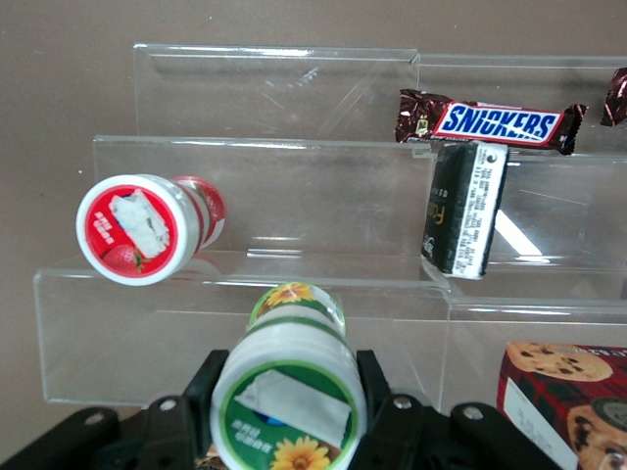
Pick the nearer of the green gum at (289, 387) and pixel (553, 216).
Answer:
the green gum at (289, 387)
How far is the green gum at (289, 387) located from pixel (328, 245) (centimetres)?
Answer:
about 23.5 centimetres
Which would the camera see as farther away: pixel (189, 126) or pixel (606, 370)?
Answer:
pixel (189, 126)
